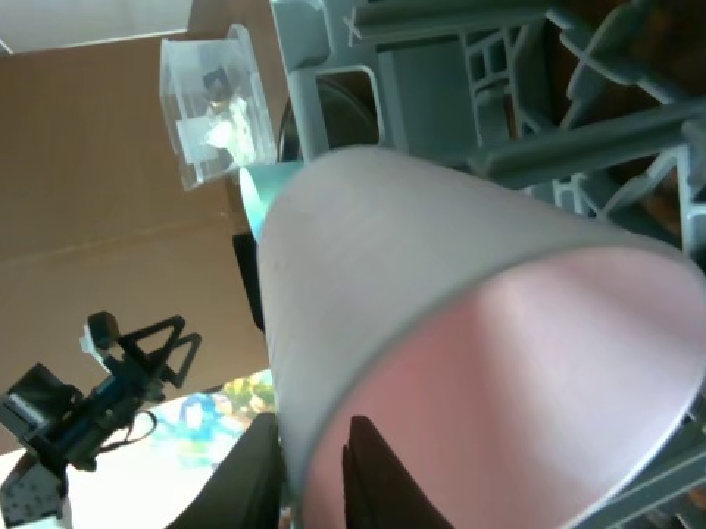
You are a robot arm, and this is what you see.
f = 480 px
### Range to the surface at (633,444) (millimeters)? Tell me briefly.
Close to 117 millimeters.

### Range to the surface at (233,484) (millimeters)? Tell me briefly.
Close to 64 millimeters.

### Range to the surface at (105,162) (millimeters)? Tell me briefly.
Close to 1018 millimeters.

